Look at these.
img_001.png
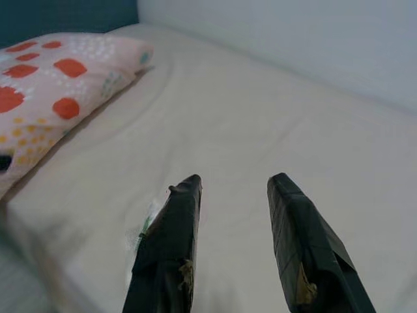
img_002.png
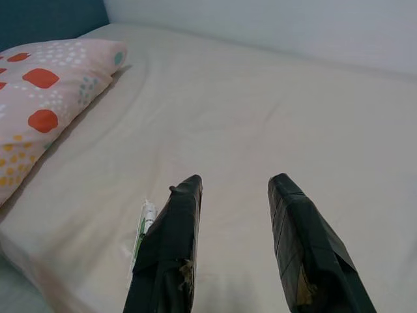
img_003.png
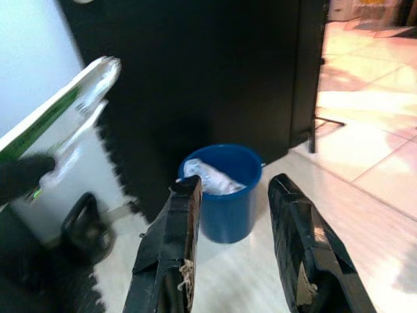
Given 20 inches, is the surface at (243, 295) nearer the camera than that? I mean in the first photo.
yes
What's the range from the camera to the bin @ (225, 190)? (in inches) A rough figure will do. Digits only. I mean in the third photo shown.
34
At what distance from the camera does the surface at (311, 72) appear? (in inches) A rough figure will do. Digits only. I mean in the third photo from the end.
33
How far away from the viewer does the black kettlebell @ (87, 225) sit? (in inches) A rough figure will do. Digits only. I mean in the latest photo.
35
